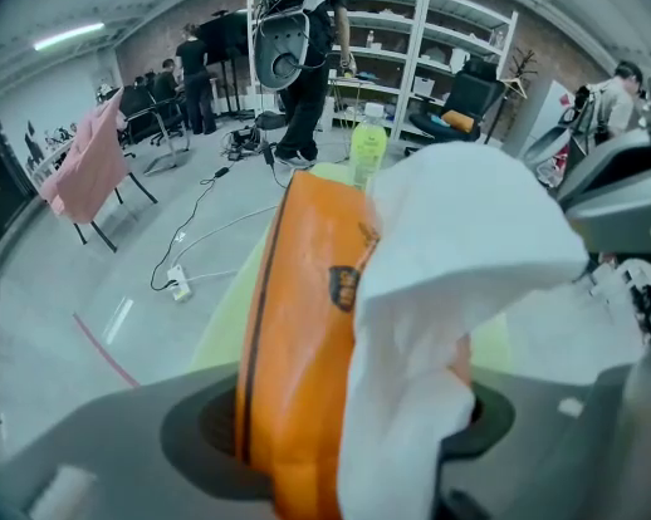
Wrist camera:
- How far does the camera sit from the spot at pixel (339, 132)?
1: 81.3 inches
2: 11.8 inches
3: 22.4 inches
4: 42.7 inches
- 1: 81.3 inches
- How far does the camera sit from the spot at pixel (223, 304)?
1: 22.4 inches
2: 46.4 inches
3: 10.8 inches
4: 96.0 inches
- 3: 10.8 inches
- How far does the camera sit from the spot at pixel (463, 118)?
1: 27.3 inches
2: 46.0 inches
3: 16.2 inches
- 2: 46.0 inches
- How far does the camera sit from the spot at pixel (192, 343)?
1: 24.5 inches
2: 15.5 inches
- 1: 24.5 inches
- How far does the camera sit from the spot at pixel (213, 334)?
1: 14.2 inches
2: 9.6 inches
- 2: 9.6 inches
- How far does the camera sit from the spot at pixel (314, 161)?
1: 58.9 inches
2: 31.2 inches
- 1: 58.9 inches
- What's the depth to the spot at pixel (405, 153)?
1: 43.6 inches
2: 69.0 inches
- 2: 69.0 inches
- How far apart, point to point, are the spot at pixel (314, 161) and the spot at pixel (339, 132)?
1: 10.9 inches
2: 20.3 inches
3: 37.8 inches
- 3: 37.8 inches
